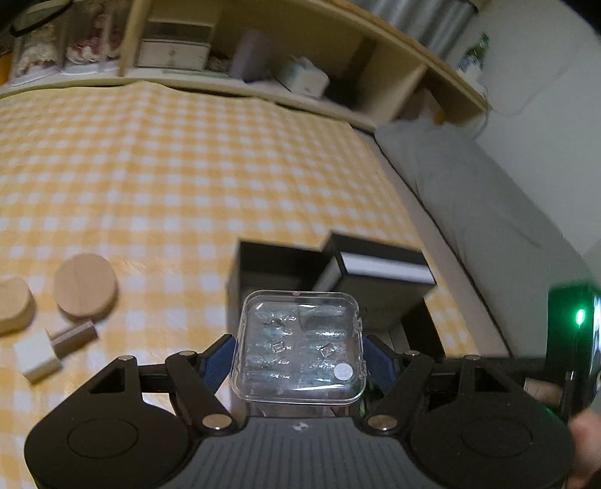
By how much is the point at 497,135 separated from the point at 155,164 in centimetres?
99.7

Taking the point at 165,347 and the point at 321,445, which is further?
the point at 165,347

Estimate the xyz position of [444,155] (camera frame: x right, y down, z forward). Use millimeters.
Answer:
(360, -291, 579)

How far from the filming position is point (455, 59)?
2.461 ft

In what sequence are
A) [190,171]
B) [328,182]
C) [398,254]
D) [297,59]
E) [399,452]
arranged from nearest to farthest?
1. [399,452]
2. [398,254]
3. [190,171]
4. [328,182]
5. [297,59]

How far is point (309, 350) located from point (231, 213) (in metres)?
0.259

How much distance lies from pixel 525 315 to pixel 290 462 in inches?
21.56

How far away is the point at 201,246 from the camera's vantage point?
302 millimetres

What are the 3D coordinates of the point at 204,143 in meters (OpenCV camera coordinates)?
(-0.155, -0.212, 0.402)

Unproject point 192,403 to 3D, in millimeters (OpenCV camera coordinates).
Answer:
(-29, 36, 67)

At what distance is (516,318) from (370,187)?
1.266 ft

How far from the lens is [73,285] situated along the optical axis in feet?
0.648

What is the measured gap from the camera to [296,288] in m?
0.308

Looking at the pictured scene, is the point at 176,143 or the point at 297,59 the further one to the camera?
the point at 297,59

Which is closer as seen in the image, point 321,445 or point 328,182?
point 321,445

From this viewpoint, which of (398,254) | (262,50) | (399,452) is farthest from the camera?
(262,50)

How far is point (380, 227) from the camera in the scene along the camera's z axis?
1.509 feet

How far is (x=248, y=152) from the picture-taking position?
16.89 inches

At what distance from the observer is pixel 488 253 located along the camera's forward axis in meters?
0.461

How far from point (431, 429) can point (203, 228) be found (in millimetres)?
313

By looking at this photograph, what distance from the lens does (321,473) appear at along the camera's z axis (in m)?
0.044

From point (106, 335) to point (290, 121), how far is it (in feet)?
1.767

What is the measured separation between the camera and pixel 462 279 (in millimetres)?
494
